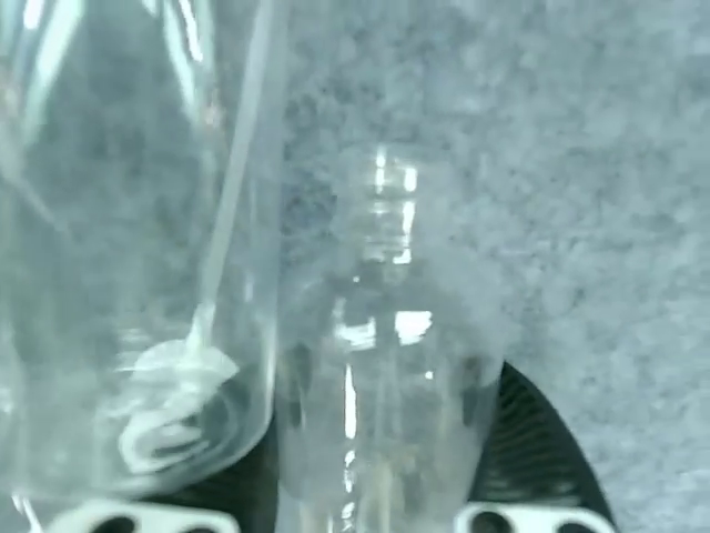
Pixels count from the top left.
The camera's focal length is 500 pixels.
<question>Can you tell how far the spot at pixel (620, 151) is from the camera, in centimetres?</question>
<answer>10.7 cm</answer>
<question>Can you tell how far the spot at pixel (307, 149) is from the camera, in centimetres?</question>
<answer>10.5 cm</answer>
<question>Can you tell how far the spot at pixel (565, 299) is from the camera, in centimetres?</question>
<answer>11.8 cm</answer>
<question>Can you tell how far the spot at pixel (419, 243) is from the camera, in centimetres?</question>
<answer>12.0 cm</answer>
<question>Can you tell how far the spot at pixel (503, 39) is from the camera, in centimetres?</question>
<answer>9.8 cm</answer>
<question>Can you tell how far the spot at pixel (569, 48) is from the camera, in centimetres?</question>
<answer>9.9 cm</answer>
